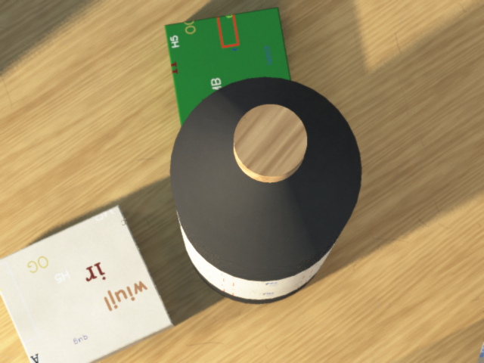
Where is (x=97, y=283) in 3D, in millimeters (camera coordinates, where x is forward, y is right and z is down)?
(906, -85, 59)

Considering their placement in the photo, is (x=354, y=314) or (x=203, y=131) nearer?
(x=203, y=131)

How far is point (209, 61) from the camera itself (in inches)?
36.47

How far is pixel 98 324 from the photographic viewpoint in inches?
35.55

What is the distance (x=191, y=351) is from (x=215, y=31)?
19.2 centimetres

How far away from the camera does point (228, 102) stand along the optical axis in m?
0.692

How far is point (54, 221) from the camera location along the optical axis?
0.939m

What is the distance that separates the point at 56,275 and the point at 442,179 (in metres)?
0.241

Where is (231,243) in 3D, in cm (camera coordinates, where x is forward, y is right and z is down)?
(69.4, -0.5, 2.8)

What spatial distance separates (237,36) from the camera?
3.047 feet

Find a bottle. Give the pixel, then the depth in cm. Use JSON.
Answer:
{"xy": [263, 186], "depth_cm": 65.2}

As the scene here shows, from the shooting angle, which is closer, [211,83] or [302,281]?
[302,281]

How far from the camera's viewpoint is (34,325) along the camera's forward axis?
90.2 cm

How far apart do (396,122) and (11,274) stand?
0.821 ft

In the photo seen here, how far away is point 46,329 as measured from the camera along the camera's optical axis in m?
0.902

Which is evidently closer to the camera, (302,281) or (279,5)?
(302,281)

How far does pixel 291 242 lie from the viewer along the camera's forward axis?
0.690 m
